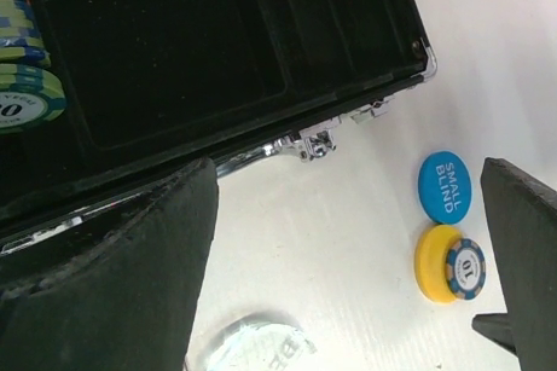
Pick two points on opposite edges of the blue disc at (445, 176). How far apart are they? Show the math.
True span ≈ 4.8 cm
Opposite edges: (445, 151), (445, 222)
Span in pixels = 222 - 151 = 71 px
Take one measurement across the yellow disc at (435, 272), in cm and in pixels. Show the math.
True span ≈ 4.7 cm
Opposite edges: (433, 300), (439, 225)
Span in pixels = sqrt((439 - 433)^2 + (300 - 225)^2) = 75 px
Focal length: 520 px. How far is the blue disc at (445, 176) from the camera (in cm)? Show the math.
Depth = focal length * true span / span in pixels = 520 * 4.8 / 71 = 35.2 cm
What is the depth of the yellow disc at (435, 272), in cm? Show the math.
Depth = focal length * true span / span in pixels = 520 * 4.7 / 75 = 32.6 cm
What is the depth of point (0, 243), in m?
0.161
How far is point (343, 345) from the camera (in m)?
0.285
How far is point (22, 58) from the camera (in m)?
0.171
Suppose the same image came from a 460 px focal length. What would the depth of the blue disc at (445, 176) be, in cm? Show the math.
Depth = focal length * true span / span in pixels = 460 * 4.8 / 71 = 31.1 cm
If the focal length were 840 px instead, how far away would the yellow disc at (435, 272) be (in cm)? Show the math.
Depth = focal length * true span / span in pixels = 840 * 4.7 / 75 = 52.6 cm
